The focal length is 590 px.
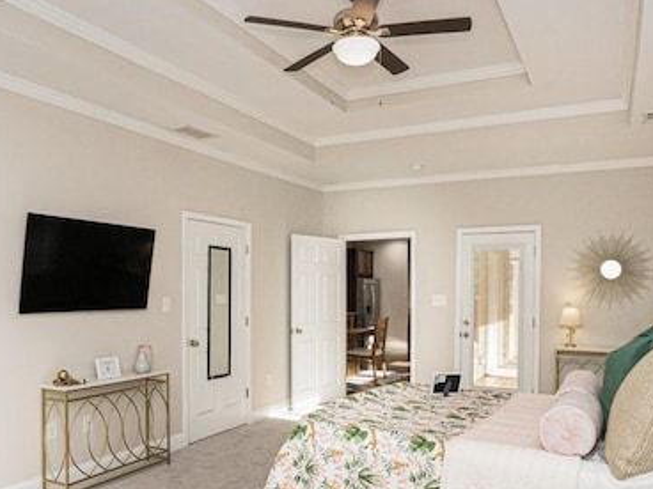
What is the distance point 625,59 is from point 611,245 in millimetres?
2529

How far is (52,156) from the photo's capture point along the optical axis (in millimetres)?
3880

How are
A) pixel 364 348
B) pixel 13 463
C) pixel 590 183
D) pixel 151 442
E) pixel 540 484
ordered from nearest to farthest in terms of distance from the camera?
pixel 540 484, pixel 13 463, pixel 151 442, pixel 590 183, pixel 364 348

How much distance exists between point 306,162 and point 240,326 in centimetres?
171

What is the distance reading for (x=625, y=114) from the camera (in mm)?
4394

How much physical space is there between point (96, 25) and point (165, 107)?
0.85 m

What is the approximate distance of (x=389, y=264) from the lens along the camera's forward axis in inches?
420

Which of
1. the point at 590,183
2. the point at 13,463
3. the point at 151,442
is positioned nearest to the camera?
the point at 13,463

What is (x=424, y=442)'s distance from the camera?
240 centimetres

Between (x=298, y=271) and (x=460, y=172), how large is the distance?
79.2 inches

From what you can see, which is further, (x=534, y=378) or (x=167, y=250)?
(x=534, y=378)

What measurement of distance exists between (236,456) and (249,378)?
1219 millimetres

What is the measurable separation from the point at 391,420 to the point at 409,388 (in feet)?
2.91

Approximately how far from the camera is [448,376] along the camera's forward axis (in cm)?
355

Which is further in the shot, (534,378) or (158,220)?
(534,378)

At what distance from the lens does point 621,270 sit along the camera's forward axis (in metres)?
5.60

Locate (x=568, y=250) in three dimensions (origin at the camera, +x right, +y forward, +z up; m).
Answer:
(2.40, 5.83, -0.07)

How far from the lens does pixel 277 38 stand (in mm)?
3662

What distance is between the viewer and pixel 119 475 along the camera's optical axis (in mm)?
3968

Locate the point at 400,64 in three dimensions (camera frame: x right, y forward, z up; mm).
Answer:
(399, 3270, 968)

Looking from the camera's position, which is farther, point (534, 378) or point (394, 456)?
point (534, 378)

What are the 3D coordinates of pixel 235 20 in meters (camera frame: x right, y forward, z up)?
(-0.53, 3.47, 1.28)

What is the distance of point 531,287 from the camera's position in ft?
19.6
